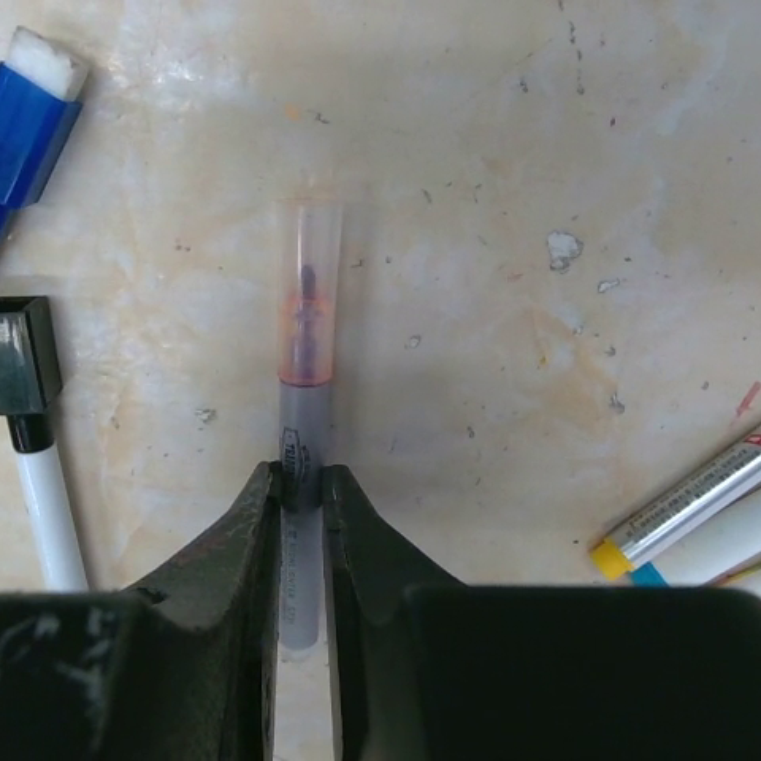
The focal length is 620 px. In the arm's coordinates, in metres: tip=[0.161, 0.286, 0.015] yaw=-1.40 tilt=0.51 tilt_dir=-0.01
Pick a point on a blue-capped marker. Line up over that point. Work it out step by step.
Blue-capped marker: pixel (29, 110)
Going straight down, the gripper lands at: (305, 458)
Gap right in the image ≈ -0.052 m
Gap up in the image ≈ 0.078 m
Image right, in the arm's axes = (cos(yaw), sin(yaw)) = (cos(-1.40), sin(-1.40)) = (0.170, -0.985)
Image up, in the arm's axes = (-sin(yaw), cos(yaw)) = (0.985, 0.170)
Move = gap right × image right + gap up × image up = -0.052 × (0.170, -0.985) + 0.078 × (0.985, 0.170) = (0.068, 0.064) m
New position = tip + move = (0.161, 0.286) + (0.068, 0.064) = (0.229, 0.350) m
Length of the move = √(0.068² + 0.064²) = 0.093 m
Lined up to begin with (within 0.02 m)? 0.093 ≥ 0.02, so no
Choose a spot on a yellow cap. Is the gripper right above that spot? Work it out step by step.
Yellow cap: pixel (606, 555)
Going straight down, the gripper lands at: (305, 458)
Gap right in the image ≈ 0.080 m
Gap up in the image ≈ -0.029 m
Image right, in the arm's axes = (cos(yaw), sin(yaw)) = (cos(-1.40), sin(-1.40)) = (0.170, -0.985)
Image up, in the arm's axes = (-sin(yaw), cos(yaw)) = (0.985, 0.170)
Move = gap right × image right + gap up × image up = 0.080 × (0.170, -0.985) + (-0.029) × (0.985, 0.170) = (-0.015, -0.084) m
New position = tip + move = (0.161, 0.286) + (-0.015, -0.084) = (0.146, 0.202) m
Length of the move = √((-0.015)² + (-0.084)²) = 0.085 m
Lined up (within 0.02 m)? 0.085 ≥ 0.02, so no
